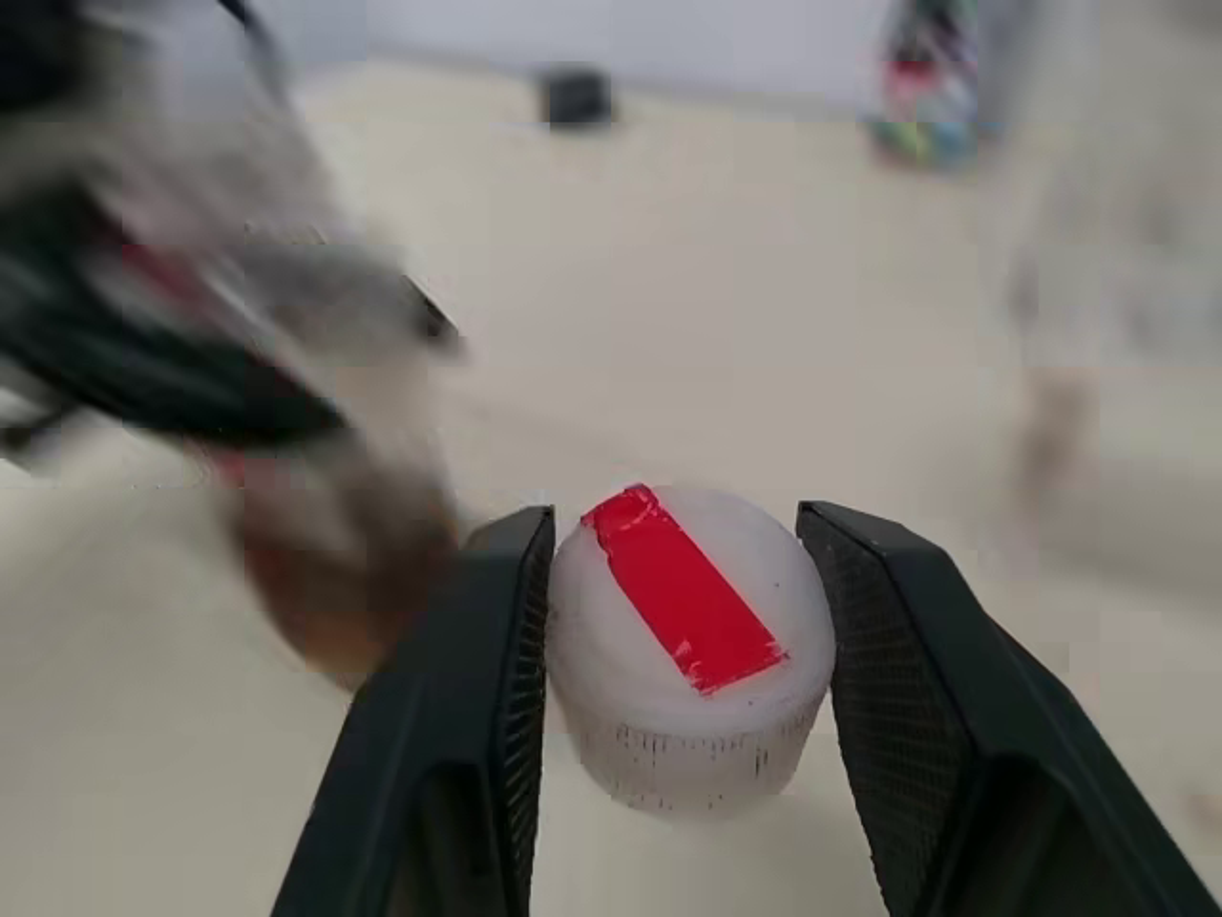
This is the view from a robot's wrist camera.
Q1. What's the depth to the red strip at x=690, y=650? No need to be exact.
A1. About 0.08 m

